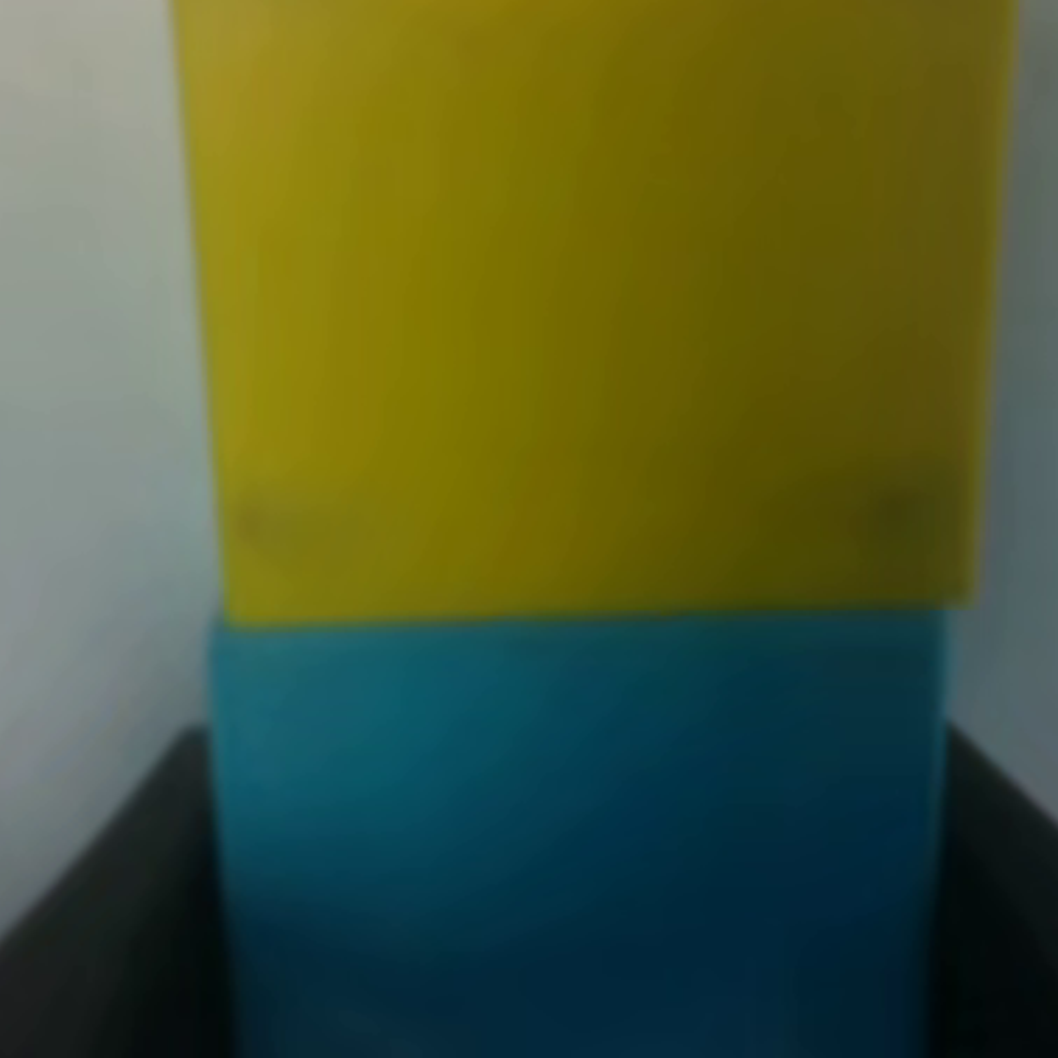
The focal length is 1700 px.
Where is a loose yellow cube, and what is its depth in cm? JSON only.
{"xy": [594, 219], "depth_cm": 9.1}
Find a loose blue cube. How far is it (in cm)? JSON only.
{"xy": [580, 838], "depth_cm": 10.2}
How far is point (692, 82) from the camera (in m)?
0.089
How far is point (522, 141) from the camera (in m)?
0.090
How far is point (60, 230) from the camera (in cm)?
12.4
